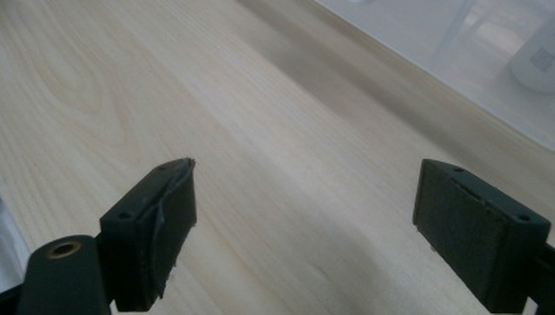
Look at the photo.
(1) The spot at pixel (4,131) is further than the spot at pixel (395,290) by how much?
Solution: 0.045 metres.
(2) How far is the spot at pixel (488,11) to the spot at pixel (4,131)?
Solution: 0.300 metres.
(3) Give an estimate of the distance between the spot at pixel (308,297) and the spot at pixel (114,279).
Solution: 0.085 metres.
